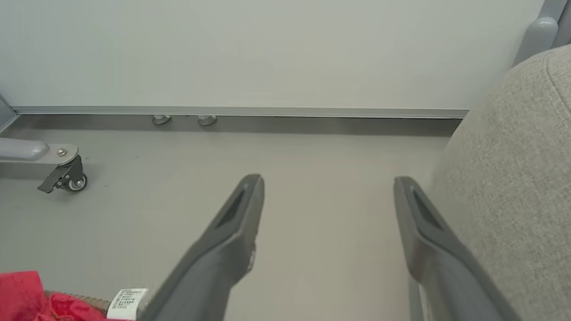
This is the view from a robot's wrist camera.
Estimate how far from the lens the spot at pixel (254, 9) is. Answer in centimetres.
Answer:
About 47 centimetres.
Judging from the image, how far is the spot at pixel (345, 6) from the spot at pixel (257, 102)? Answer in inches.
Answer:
About 9 inches.
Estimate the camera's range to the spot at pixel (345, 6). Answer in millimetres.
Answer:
About 437 millimetres.
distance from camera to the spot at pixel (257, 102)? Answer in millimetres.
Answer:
About 585 millimetres.
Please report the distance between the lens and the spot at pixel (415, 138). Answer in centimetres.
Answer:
About 60 centimetres.
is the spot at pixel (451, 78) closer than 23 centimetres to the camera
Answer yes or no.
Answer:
No.
